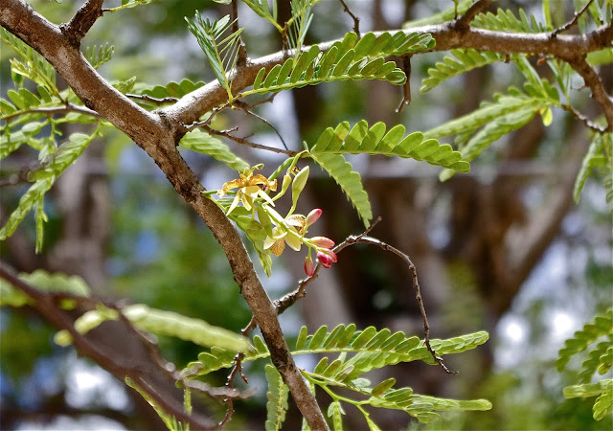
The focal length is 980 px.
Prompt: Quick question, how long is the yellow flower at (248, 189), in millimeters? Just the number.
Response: 26

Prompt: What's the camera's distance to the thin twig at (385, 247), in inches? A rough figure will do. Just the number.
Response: 19

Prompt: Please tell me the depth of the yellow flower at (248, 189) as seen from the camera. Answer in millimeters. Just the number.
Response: 441

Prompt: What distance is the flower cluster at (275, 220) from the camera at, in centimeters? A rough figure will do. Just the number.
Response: 45

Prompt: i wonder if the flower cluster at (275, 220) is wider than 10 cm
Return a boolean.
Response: false

